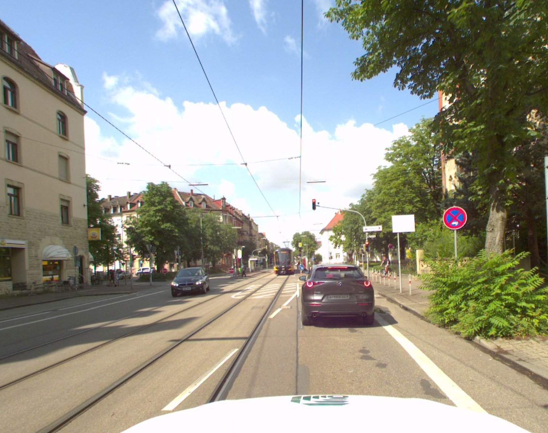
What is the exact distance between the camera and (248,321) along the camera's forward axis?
917 centimetres

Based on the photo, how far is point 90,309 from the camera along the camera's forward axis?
54.1 ft

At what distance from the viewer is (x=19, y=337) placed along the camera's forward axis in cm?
930

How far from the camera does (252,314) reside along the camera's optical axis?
1050 centimetres

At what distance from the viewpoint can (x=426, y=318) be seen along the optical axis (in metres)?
8.76

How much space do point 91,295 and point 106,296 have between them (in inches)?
33.0

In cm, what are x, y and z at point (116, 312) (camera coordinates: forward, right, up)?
(1391, -586, -365)

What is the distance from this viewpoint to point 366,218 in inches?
1754

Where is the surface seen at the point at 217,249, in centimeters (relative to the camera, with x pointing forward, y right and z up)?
(6690, -1005, -620)

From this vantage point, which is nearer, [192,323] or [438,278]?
[438,278]

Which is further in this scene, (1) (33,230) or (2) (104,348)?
(1) (33,230)

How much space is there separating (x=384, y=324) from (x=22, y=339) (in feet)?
29.3

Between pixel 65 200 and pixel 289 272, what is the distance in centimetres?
2470

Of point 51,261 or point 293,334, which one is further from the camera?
point 51,261

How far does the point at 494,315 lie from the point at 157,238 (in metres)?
47.5

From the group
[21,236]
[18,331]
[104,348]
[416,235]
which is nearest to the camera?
[104,348]

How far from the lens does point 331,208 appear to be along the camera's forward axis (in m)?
28.1

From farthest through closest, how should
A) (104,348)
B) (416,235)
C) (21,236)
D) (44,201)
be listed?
(44,201) > (21,236) > (416,235) > (104,348)

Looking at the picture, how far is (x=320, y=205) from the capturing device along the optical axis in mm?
28289

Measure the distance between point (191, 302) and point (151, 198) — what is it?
3802cm

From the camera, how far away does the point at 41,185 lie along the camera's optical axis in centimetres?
2810

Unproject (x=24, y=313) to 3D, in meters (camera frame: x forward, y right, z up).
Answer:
(16.79, -10.96, -4.36)

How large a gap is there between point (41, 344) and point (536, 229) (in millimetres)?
15414
